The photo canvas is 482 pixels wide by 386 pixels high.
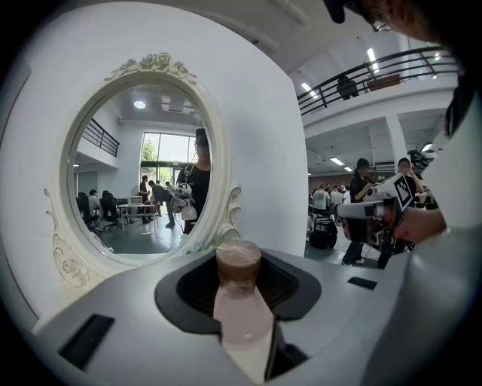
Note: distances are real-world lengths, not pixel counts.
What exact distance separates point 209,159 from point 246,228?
0.28m

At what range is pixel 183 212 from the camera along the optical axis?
299 mm

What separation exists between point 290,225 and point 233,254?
559 mm

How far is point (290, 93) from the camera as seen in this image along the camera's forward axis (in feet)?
1.98

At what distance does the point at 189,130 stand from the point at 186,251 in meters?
0.35

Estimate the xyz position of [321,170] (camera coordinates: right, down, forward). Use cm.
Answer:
(344.8, -96.2, 413.7)

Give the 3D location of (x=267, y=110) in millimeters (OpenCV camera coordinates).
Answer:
(136, -402, 476)

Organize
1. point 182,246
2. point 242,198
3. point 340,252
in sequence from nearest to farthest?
point 182,246
point 242,198
point 340,252

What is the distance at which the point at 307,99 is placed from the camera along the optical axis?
2.33 m

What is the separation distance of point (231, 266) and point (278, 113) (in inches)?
26.85

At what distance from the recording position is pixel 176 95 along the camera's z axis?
0.28 m

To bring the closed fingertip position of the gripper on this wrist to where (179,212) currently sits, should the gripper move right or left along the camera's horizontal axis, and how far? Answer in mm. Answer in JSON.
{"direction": "left", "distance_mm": 177}

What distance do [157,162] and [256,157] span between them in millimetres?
347

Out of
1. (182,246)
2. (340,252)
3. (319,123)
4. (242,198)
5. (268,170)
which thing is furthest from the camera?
(319,123)

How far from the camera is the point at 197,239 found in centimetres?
28.1

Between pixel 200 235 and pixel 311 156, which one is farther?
pixel 311 156

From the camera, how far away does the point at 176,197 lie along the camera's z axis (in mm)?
296

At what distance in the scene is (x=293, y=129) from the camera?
58.6cm

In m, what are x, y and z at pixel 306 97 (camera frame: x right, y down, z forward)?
(1.872, -2.686, 2.342)

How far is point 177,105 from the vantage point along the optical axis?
11.08 inches

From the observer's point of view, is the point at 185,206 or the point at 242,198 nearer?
the point at 185,206

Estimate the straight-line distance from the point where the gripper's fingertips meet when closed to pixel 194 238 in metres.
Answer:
0.23

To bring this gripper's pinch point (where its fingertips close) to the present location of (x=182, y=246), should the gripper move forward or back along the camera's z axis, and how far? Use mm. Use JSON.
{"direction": "forward", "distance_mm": 170}

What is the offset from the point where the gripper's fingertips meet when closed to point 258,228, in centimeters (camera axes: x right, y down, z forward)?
(6.8, 9.3, 33.8)

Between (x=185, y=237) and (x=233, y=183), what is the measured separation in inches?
8.18

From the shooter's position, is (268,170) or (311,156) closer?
(268,170)

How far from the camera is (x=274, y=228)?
0.50 m
